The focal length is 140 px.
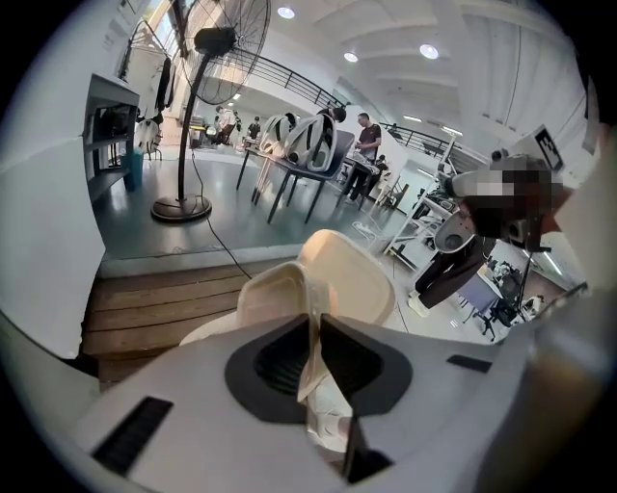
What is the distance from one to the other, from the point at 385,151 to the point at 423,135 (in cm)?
237.8

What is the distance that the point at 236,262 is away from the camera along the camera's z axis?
0.72m

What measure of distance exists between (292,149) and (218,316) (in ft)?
3.63

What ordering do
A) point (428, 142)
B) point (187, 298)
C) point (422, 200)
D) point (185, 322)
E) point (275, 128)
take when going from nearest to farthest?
point (185, 322) → point (187, 298) → point (275, 128) → point (422, 200) → point (428, 142)

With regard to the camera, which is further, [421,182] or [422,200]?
[421,182]

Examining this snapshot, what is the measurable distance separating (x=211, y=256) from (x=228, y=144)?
508.0cm

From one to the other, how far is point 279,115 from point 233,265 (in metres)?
1.31

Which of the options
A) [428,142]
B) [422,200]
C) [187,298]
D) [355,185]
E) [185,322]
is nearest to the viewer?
[185,322]

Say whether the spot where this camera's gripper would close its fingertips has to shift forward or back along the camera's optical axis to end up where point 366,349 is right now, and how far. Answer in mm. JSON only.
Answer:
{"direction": "back", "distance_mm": 47}

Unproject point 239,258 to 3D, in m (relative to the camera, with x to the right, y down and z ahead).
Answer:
(-0.389, 0.071, 0.731)

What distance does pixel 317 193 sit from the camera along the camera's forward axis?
3.617 feet

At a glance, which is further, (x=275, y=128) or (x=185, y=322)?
(x=275, y=128)

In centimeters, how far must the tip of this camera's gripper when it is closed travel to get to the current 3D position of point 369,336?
4.5

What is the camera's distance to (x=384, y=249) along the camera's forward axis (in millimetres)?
2144

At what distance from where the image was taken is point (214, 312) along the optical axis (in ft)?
1.61

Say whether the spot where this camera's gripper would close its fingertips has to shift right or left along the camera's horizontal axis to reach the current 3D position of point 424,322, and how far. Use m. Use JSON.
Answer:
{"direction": "right", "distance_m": 1.168}

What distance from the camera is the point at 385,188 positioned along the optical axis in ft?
14.00

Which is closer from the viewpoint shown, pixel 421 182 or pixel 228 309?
pixel 228 309

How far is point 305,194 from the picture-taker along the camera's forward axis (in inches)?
76.02

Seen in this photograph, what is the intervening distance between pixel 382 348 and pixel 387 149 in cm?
558.6

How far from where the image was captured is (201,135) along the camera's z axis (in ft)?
8.63

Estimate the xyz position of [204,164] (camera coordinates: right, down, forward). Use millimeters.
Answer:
(-1580, -1201, 1693)

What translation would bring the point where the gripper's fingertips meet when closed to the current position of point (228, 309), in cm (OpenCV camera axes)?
(-35.2, 21.4, 41.7)

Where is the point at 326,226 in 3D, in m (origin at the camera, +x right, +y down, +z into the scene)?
(0.132, -0.172, 1.329)

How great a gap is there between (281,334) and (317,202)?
1.88m

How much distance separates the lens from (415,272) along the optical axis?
1.80m

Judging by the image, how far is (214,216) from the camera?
83.4 centimetres
